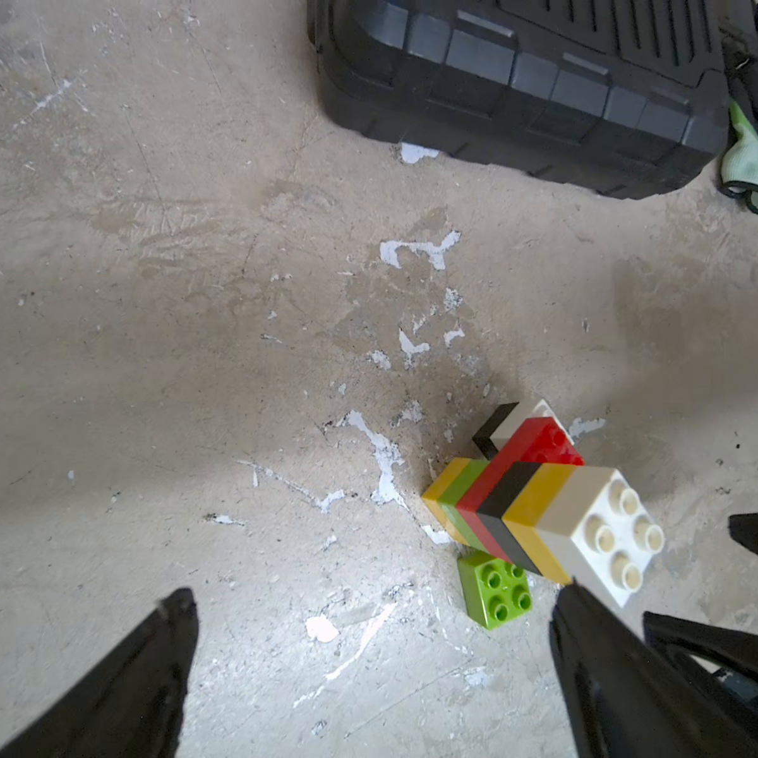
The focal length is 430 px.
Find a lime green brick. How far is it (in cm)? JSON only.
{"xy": [497, 593], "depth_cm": 23.4}
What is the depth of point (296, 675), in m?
0.21
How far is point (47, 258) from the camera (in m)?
0.20
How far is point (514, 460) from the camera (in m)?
0.20
